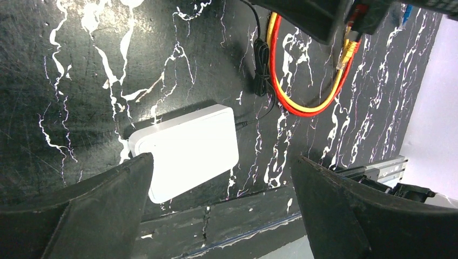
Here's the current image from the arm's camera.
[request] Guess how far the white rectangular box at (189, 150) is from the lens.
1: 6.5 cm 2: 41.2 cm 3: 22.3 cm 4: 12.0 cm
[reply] 3: 22.3 cm
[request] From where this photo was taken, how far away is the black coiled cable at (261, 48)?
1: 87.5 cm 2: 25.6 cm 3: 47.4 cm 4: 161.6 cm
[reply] 2: 25.6 cm
